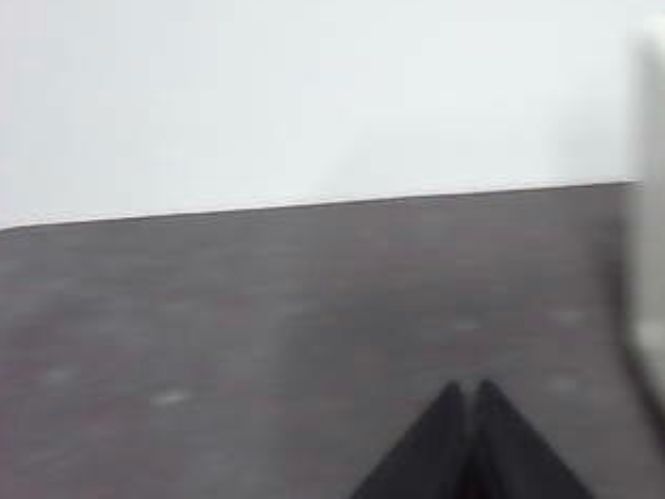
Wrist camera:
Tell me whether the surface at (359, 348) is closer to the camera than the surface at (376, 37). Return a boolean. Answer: True
